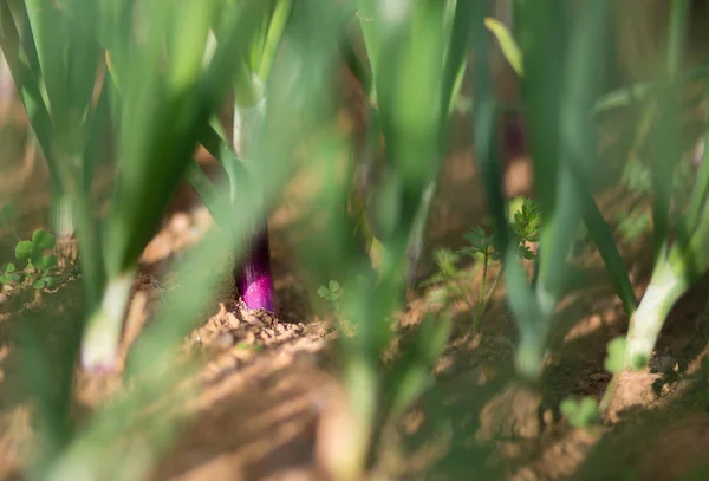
Looking through the camera, the green sprout in soil at (x=483, y=259) is about 42.4cm away.
Lengthwise, the green sprout in soil at (x=483, y=259) comes in at around 6.0cm.
